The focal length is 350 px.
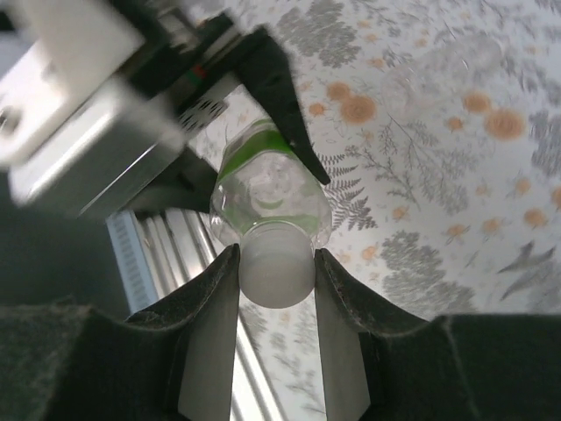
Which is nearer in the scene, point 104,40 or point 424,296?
point 104,40

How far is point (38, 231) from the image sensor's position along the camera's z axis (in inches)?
21.08

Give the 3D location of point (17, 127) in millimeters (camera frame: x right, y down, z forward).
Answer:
(-66, -20, 85)

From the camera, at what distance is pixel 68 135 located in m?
0.08

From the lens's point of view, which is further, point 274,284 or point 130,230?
point 130,230

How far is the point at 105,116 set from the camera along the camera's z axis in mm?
79

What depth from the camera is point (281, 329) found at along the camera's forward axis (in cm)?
38.9

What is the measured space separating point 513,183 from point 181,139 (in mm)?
398

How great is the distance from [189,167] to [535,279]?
0.35 metres

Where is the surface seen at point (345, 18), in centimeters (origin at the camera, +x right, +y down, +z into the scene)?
(9.6, -28.8, 51.8)

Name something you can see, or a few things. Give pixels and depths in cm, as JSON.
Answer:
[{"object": "white cap", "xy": [277, 263], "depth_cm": 13.4}]

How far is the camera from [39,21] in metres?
0.07

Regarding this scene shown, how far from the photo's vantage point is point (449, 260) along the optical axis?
36.7 centimetres

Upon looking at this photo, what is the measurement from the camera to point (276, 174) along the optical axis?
0.564 ft

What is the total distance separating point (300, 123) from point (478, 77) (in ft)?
1.19

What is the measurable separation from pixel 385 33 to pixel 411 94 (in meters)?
0.11

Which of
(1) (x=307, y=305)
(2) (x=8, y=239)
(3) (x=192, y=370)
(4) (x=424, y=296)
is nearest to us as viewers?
(3) (x=192, y=370)

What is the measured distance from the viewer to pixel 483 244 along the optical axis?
1.195ft
